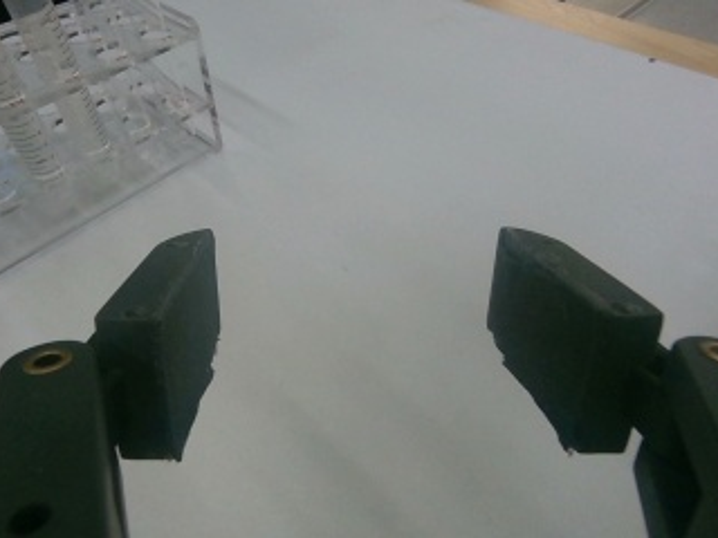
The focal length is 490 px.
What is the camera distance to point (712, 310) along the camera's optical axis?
218 mm

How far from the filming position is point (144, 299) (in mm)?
74

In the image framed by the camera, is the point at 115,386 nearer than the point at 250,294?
Yes

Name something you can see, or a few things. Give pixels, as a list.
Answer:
- clear rack [14,169]

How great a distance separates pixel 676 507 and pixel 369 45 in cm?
35.9

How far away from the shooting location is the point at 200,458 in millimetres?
167

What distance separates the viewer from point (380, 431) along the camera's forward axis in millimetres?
177

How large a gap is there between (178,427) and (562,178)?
0.250 meters

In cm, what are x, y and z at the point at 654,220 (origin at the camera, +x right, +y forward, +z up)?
(14.5, 25.2, 2.4)

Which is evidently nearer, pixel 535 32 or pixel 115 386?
pixel 115 386

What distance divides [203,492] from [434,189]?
18.1 centimetres

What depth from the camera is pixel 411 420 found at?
0.593 ft

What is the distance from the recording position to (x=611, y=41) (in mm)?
413

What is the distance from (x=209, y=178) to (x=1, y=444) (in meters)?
0.226

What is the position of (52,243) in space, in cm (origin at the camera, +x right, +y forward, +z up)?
(-15.1, 22.8, 1.3)

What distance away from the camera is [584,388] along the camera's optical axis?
76 millimetres

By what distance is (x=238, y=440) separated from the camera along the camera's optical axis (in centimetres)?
17.2

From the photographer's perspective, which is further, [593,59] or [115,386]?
[593,59]
